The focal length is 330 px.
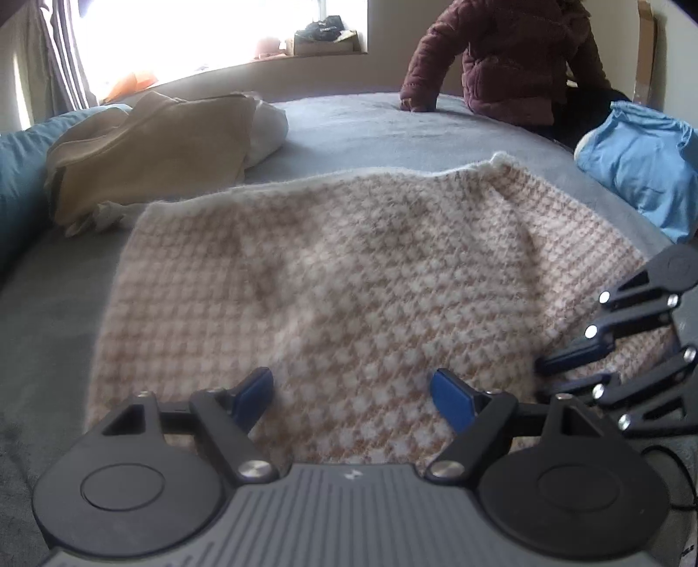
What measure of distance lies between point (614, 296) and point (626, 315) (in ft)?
0.11

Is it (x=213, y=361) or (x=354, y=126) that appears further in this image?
(x=354, y=126)

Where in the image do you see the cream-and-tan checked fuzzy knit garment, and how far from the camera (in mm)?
(349,271), 210 mm

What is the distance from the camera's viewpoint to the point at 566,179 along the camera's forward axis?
18.34 inches

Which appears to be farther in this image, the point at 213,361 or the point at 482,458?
the point at 213,361

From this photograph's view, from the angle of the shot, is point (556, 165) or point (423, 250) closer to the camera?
point (423, 250)

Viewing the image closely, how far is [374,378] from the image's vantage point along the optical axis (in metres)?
0.17

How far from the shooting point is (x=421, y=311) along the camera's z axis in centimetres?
19.6

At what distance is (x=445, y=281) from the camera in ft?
0.69

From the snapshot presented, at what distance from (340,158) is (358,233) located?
0.909 feet

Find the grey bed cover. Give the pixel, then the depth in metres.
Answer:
[371,127], 0.583 metres

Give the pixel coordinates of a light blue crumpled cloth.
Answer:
(641, 166)

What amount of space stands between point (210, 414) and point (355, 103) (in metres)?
0.87

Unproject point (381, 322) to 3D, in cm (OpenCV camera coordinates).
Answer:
(1.6, 1.5, 19.1)

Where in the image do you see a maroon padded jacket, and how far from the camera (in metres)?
[515,61], 0.631 metres

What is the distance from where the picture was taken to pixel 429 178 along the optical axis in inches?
11.02

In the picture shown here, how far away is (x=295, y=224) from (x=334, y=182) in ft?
0.16

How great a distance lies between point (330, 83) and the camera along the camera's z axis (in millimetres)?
1352

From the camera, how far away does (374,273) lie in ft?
0.69

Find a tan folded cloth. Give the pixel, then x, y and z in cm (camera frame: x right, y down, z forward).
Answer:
(148, 157), at (-28.9, -19.6, 36.1)

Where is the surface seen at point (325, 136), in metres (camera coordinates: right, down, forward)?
(-0.052, -0.289, 0.536)

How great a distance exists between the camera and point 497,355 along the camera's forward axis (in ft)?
0.60
